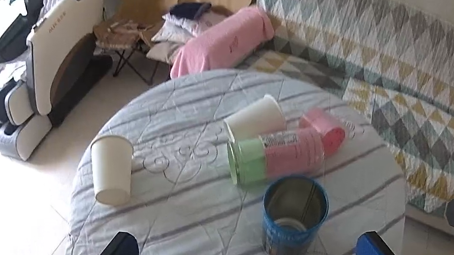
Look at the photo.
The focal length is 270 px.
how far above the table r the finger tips 20.5 centimetres
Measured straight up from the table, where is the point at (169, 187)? 0.0 centimetres
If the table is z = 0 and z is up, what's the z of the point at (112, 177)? 4.7 centimetres
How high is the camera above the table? 32.8 centimetres
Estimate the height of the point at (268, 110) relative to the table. 5.9 centimetres
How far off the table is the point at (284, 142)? 6.2 centimetres
